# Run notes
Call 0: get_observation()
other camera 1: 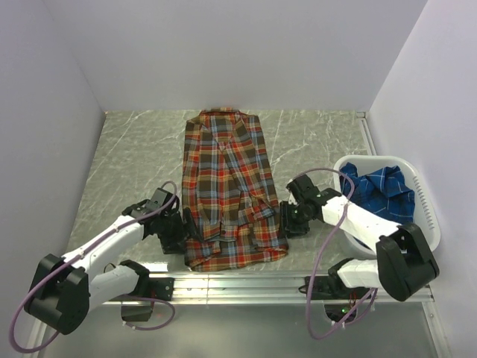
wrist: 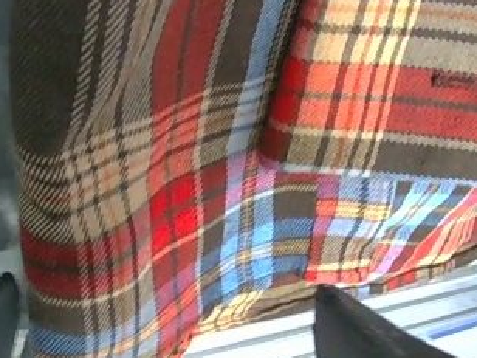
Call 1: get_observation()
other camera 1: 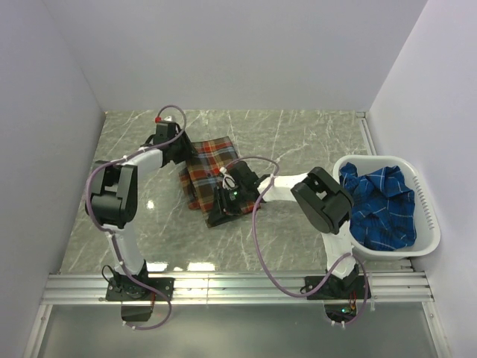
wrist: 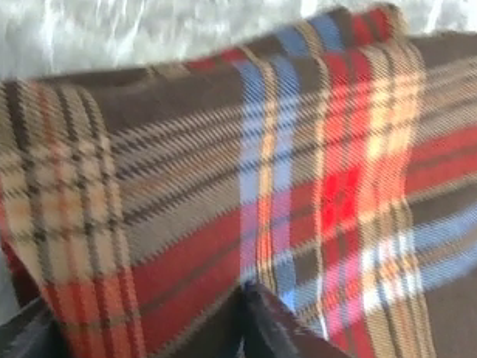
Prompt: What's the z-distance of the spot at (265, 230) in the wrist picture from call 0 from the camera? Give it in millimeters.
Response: Maybe 186 mm.

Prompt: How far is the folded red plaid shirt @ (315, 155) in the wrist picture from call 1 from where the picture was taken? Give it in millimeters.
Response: The folded red plaid shirt @ (315, 155) in the wrist picture from call 1 sits about 172 mm away.

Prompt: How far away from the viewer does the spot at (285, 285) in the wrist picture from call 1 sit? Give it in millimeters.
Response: I'd estimate 171 mm.

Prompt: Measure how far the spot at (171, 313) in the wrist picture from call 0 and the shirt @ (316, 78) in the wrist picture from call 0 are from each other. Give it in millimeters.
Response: Somewhere around 74 mm.

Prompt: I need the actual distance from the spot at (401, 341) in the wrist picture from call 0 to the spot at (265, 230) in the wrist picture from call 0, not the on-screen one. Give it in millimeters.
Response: I'd say 86 mm.

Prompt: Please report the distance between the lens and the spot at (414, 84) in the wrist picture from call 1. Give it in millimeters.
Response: Around 195 mm.

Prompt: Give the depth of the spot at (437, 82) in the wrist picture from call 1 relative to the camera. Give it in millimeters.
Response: 203 mm or so.

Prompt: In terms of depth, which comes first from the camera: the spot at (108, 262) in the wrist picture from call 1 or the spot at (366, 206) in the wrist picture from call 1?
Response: The spot at (108, 262) in the wrist picture from call 1, it seems.

